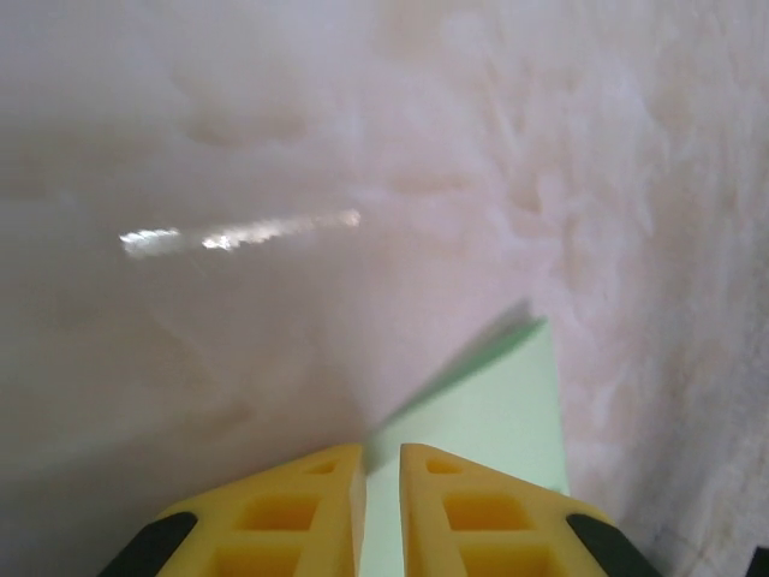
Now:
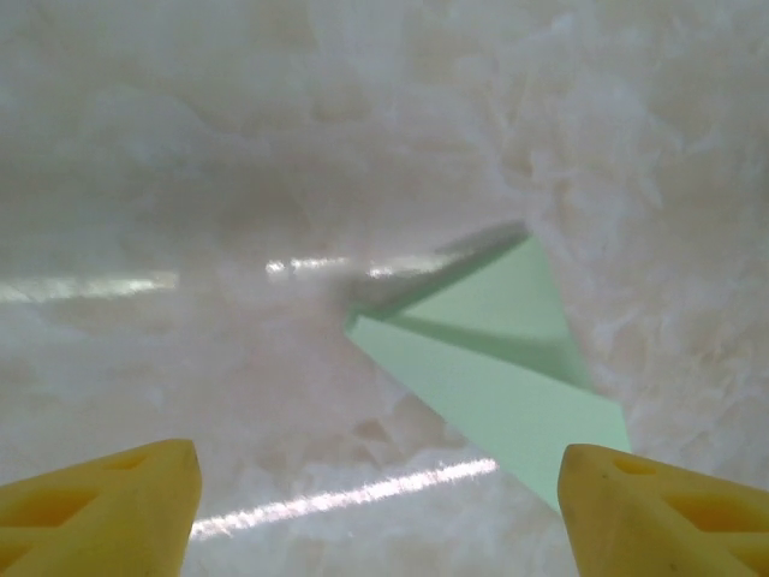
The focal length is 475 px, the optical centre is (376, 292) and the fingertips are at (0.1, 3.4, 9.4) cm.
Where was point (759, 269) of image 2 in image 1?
[711, 286]
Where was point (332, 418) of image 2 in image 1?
out of view
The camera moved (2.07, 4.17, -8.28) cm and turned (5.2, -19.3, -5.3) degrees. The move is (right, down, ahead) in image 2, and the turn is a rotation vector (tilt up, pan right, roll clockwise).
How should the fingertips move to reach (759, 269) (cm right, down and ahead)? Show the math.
In image 1: (711, 286)
Lens distortion: small
With the camera's turn undone = (711, 286) rotated by (-5.2, 19.3, 5.3) degrees = (1042, 390)
Parallax in x = 1042 - 759 = 283 px
Pixels from centre = 1042 - 376 = 666 px
Depth = (focal length * move right - pixels from centre * move ahead) / parallax = (475 * 2.07 - 666 * (-8.28)) / 283 = (983.25 - (-5514.48)) / 283 = 6497.73 / 283 = 23.0 cm
Right of the camera ≈ 18.9 cm
Down from the camera ≈ -1.1 cm
From the fingertips = (right, down, depth) - fingertips = (18.9, -1.1, 23.0) - (0.1, 3.4, 9.4) = (18.8, -4.5, 13.6) cm
Would the fingertips close on that exact spot? no
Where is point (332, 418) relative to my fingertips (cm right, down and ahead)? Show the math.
In image 1: out of view, so can't triangulate
Depth by eye ≈ 17.0 cm
Right of the camera = (x - centre x) * depth / focal length = (332 - 376) * 17.0 / 475 = -1.6 cm
Down from the camera = (y - centre y) * depth / focal length = (418 - 292) * 17.0 / 475 = 4.5 cm
From the fingertips = (right, down, depth) - fingertips = (-1.6, 4.5, 17.0) - (0.1, 3.4, 9.4) = (-1.7, 1.1, 7.6) cm
Would the fingertips close on that exact spot? no
